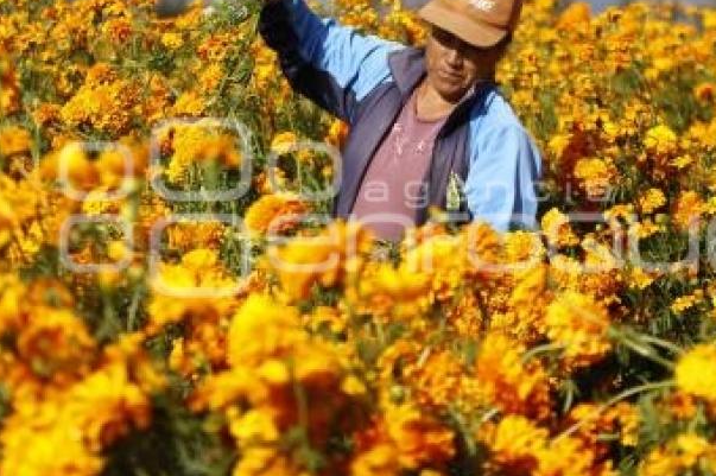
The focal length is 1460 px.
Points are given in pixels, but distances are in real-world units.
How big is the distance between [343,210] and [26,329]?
7.08ft

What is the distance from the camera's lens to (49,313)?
7.07 ft

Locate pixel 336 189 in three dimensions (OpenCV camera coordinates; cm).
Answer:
(-6, -14, 429)

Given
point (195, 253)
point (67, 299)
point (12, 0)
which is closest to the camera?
point (67, 299)

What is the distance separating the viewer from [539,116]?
19.5 feet

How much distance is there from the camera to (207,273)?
106 inches

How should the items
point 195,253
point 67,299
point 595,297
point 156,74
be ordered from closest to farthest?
point 67,299, point 195,253, point 595,297, point 156,74

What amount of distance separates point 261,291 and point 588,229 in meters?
1.73

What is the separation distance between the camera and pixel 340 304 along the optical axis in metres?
2.91

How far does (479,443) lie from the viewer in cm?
261

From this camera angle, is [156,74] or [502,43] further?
[156,74]

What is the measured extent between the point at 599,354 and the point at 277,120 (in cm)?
279

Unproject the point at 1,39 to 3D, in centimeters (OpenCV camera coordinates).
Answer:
(-126, -70, 516)

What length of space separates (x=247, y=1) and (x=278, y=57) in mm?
313

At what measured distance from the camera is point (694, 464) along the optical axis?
264 centimetres

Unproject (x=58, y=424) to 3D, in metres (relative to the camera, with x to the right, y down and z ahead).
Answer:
(-0.42, 0.26, 2.08)

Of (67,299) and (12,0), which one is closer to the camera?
(67,299)

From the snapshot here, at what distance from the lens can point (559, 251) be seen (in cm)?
410

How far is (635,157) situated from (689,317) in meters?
0.71

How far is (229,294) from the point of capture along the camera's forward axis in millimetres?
2827

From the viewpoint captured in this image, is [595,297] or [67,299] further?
[595,297]

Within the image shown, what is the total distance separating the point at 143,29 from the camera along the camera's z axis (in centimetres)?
545

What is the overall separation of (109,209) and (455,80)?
118 cm
